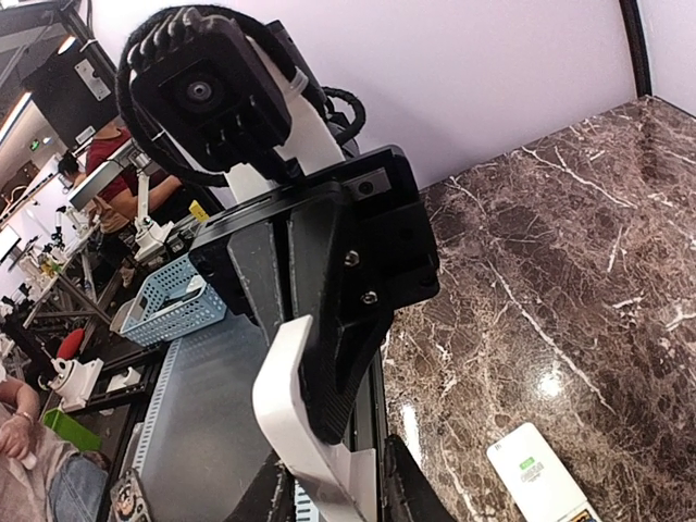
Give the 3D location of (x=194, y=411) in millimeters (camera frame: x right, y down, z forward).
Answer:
(-250, 260, 580)

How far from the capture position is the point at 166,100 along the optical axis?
9.7 centimetres

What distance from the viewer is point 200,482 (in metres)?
0.46

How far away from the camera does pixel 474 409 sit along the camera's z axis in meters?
0.36

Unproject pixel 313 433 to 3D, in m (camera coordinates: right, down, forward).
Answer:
(-0.005, 0.039, 0.079)

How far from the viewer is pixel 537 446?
0.934ft

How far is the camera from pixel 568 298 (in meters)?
0.39

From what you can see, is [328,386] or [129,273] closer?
[328,386]

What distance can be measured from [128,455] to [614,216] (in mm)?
919

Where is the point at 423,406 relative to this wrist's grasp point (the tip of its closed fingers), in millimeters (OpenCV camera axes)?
(98, 114, 306)

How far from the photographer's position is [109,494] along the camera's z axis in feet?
1.71

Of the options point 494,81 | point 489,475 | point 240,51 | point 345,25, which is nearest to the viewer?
point 240,51

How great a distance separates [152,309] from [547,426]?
0.89 metres

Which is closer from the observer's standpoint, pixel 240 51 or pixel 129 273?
pixel 240 51

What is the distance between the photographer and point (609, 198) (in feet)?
1.49

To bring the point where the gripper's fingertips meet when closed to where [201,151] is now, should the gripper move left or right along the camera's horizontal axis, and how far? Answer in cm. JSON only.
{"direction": "left", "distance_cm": 4.6}

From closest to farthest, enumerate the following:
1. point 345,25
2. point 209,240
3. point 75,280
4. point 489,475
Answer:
point 209,240, point 489,475, point 345,25, point 75,280

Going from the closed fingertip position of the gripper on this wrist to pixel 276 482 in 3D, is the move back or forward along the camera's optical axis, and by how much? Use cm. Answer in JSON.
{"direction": "back", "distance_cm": 2.5}

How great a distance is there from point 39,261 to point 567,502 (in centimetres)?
357.2

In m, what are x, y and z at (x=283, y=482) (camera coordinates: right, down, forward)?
(-0.012, 0.047, 0.070)

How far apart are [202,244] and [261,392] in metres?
0.09

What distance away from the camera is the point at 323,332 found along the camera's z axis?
10.5 centimetres

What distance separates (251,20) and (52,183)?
415.2 cm

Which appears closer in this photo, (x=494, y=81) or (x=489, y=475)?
(x=489, y=475)

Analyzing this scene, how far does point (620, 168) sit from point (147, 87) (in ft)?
2.16

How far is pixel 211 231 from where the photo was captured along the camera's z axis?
0.503 ft

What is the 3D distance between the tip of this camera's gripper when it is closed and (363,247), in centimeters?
7.9
